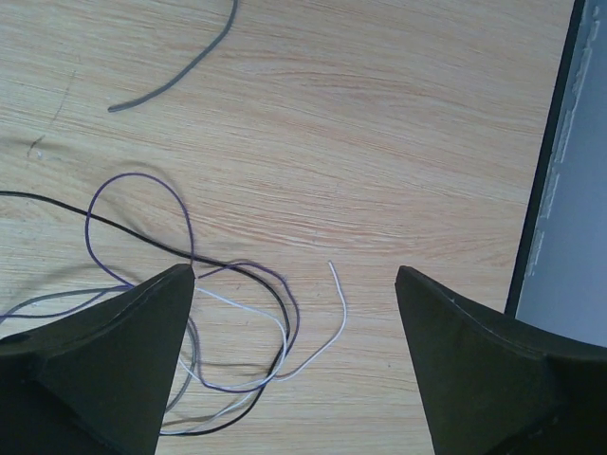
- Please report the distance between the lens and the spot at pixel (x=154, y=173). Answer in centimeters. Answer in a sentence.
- The z-distance from the camera to the spot at pixel (x=154, y=173) is 25.4 cm.
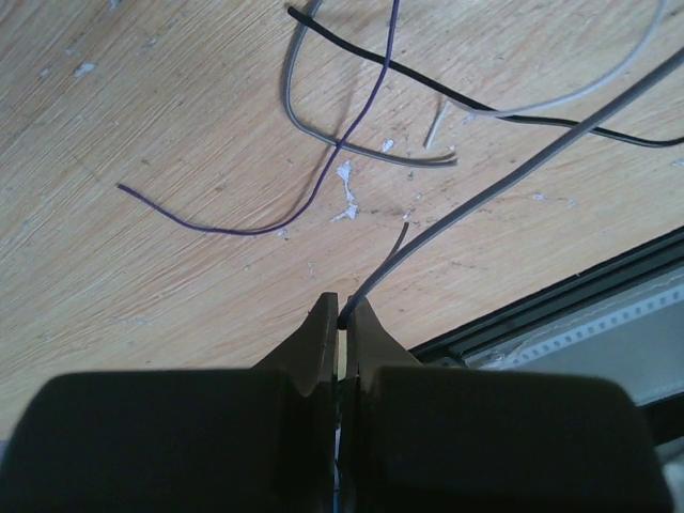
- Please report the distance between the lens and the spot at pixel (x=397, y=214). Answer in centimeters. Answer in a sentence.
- The z-distance from the camera to the spot at pixel (x=397, y=214) is 23.6 cm.
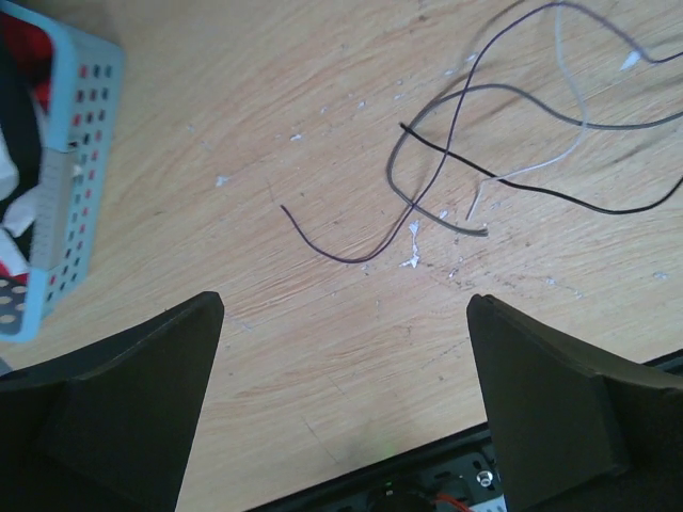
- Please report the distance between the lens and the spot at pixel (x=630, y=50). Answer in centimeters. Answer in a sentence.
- The z-distance from the camera to the spot at pixel (x=630, y=50) is 27.1 cm.
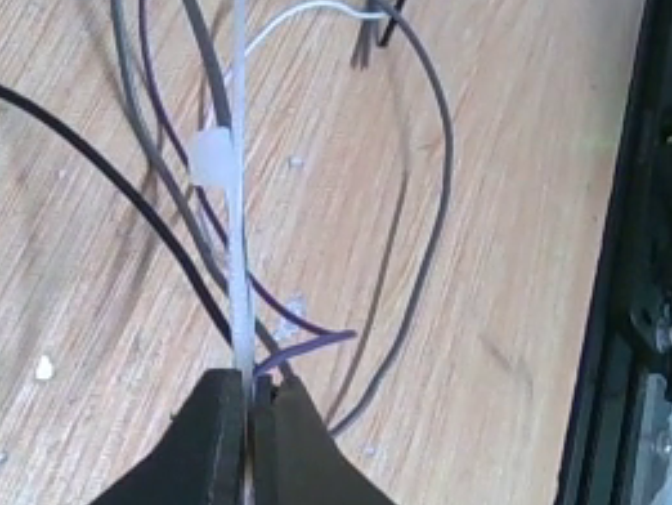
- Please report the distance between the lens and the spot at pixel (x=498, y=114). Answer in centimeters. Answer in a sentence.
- The z-distance from the camera to the spot at pixel (x=498, y=114) is 39.7 cm.
